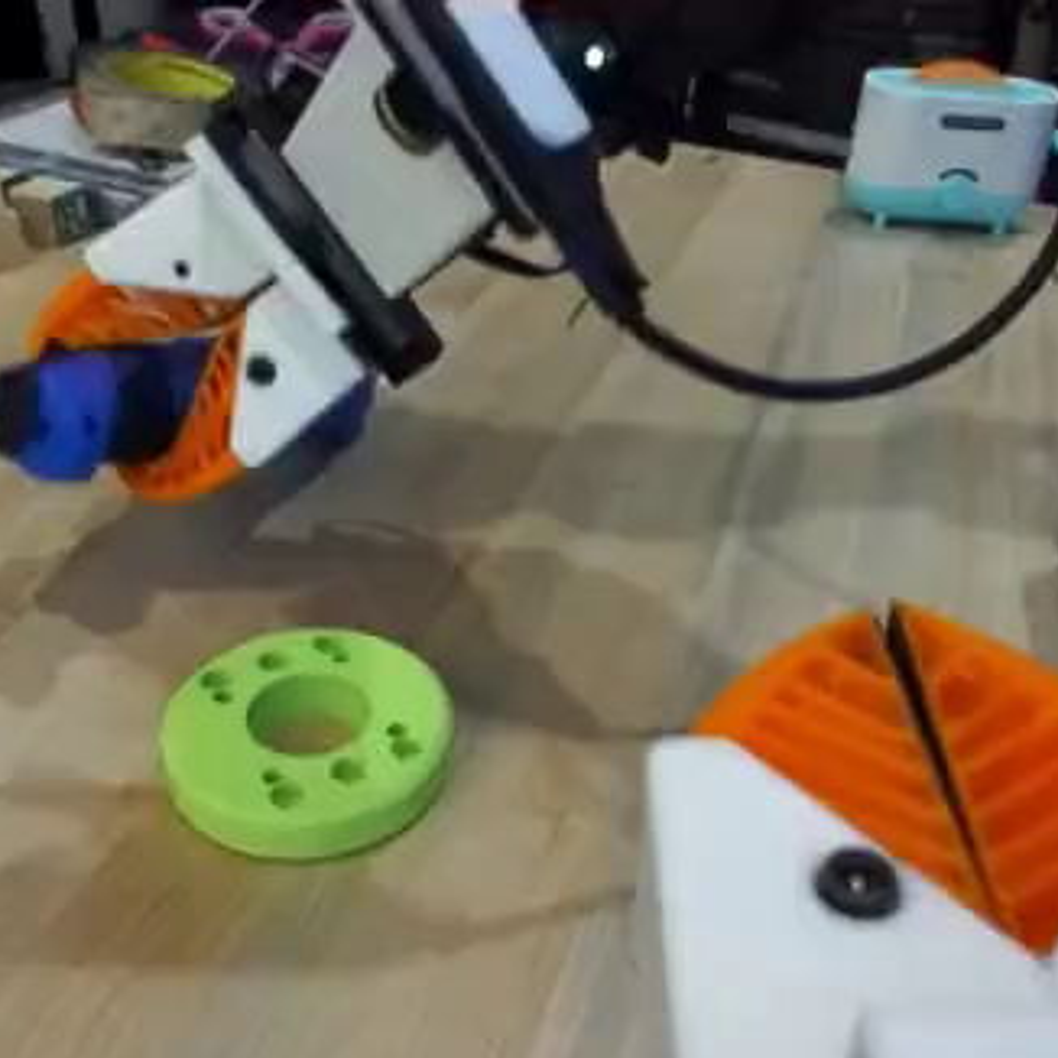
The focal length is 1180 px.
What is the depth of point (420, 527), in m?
0.489
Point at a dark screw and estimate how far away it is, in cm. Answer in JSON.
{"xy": [858, 877], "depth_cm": 11.7}
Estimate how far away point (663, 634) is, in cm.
44.5
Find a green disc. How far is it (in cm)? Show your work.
Pixel: (309, 715)
Endpoints: (160, 744), (449, 744)
Size in the image = 449 - 160 = 289 px
Real size ≈ 8.6 cm
Depth = focal length × real size / size in the image = 1180 × 8.6 / 289 = 35.1 cm
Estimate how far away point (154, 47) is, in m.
0.773
